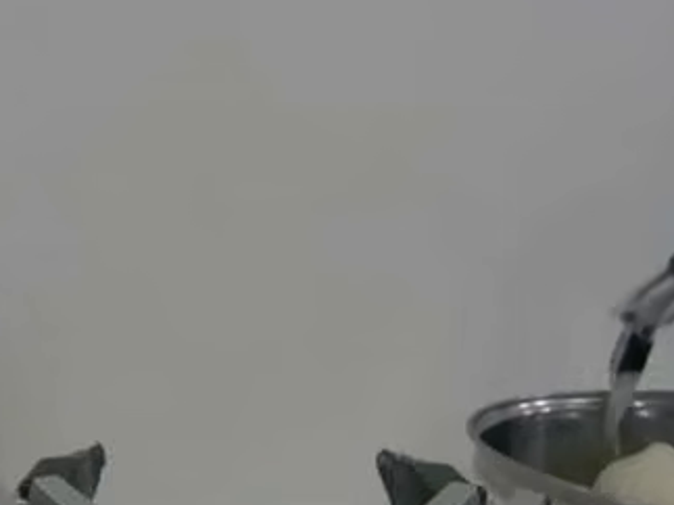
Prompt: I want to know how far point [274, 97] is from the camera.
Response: 26.8 in.

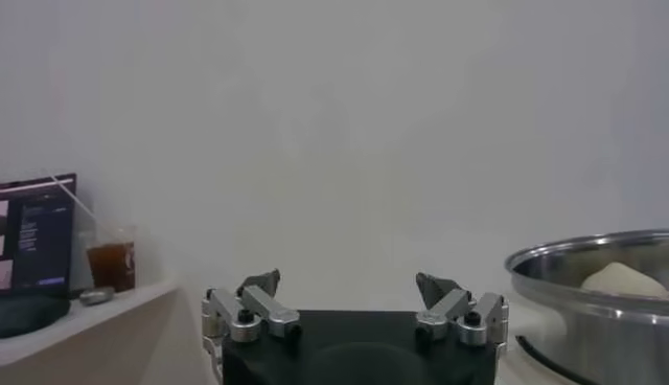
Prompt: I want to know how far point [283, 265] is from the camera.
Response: 26.5 in.

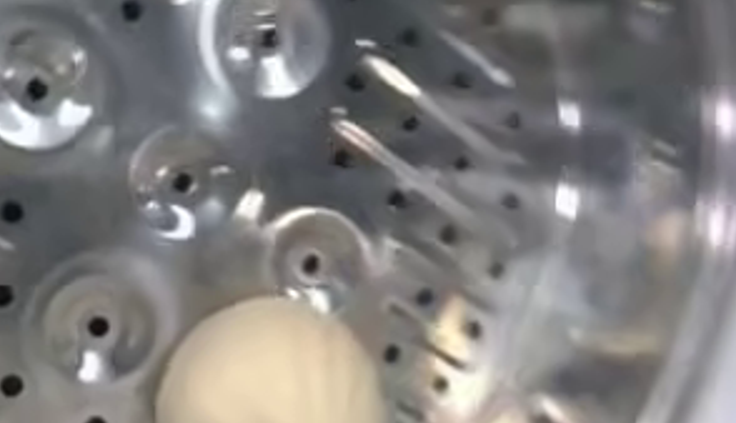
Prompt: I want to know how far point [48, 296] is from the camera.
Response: 9.3 in.

